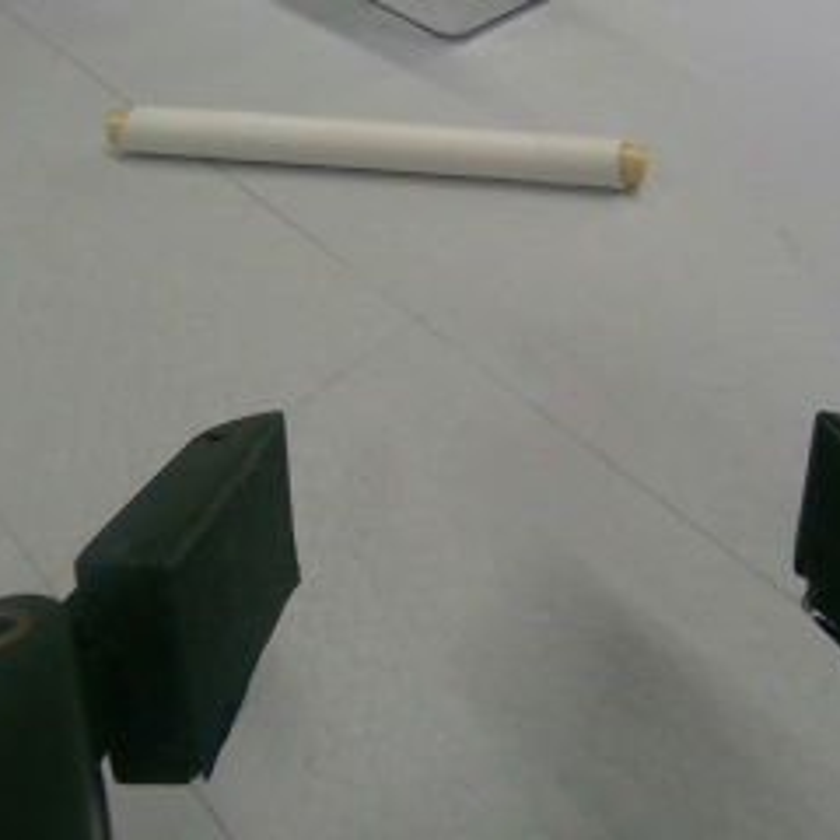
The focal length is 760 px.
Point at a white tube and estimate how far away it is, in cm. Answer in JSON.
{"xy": [229, 134], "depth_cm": 20.4}
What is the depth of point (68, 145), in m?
0.217
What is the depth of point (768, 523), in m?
0.147
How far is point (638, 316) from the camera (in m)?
0.178
